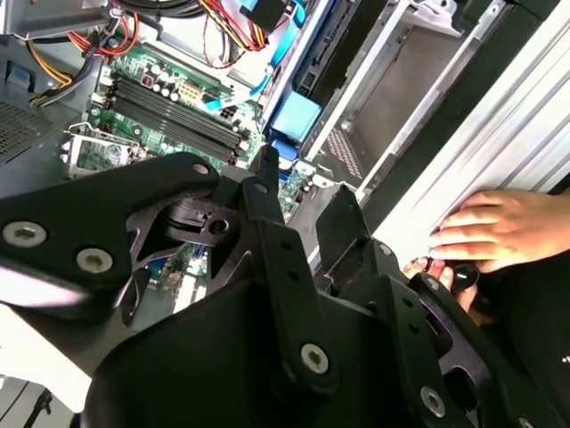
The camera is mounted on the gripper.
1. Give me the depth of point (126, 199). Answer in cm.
8.2 cm
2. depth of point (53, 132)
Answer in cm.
32.3 cm
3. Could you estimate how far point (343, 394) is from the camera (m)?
0.068 m
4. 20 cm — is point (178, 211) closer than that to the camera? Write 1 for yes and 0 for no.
1
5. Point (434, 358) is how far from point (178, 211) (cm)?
7.7 cm
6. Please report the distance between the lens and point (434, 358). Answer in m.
0.081 m
